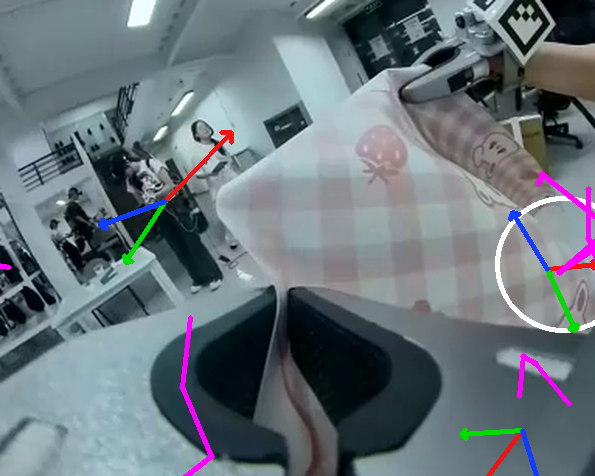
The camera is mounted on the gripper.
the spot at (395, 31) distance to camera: 324 centimetres
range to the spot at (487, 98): 22 centimetres
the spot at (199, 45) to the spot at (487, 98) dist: 377 centimetres
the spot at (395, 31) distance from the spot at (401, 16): 33 centimetres
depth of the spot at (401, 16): 297 centimetres
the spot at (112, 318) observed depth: 225 centimetres
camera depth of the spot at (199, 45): 245 centimetres
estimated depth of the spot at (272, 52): 254 centimetres
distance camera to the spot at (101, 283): 127 centimetres
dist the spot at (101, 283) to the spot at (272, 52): 329 centimetres
